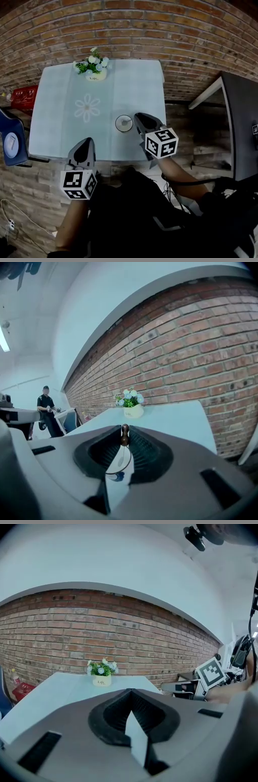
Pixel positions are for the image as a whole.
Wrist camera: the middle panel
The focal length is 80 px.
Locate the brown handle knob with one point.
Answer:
[124,433]

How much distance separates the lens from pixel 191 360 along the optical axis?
32.3 centimetres

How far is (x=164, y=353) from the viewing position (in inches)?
15.31

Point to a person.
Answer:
(46, 408)

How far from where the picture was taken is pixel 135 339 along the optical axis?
45.1 cm

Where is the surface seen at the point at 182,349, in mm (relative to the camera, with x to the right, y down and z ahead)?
(286, -216, 332)

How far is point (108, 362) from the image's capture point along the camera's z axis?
2.112 feet

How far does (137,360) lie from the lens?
491mm

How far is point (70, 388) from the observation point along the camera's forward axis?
5.235 ft

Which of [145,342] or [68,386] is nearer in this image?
[145,342]

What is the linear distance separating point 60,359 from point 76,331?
2.962 feet

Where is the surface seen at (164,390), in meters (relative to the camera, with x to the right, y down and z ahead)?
(0.223, -0.004, 0.455)

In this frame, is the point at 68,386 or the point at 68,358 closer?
the point at 68,358

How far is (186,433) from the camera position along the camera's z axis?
213 millimetres

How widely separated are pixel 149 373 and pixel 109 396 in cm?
47.9

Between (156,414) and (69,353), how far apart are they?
3.872 ft

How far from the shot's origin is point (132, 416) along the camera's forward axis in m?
0.436

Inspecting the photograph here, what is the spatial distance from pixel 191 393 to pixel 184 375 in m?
0.109
